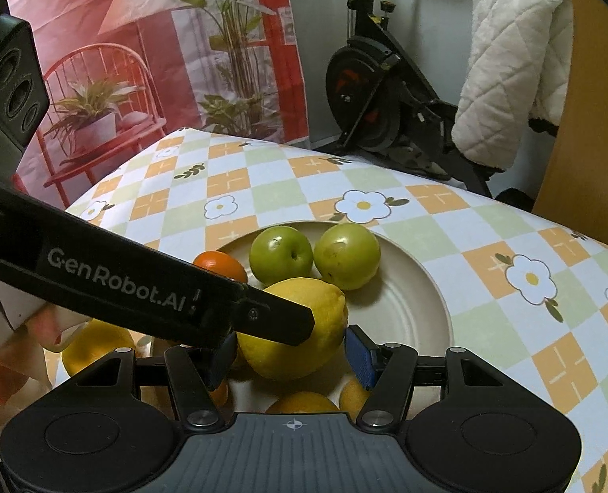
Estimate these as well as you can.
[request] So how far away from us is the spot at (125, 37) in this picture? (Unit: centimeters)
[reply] Approximately 58.4 cm.
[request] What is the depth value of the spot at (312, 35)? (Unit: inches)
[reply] Approximately 44.2 in.
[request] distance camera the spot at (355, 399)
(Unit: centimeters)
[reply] Approximately 13.1 cm.
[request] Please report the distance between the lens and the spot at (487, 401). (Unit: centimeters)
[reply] Approximately 5.3 cm.
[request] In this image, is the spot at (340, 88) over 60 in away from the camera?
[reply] No.
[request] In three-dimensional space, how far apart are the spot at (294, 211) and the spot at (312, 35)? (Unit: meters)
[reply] Approximately 1.253 m.
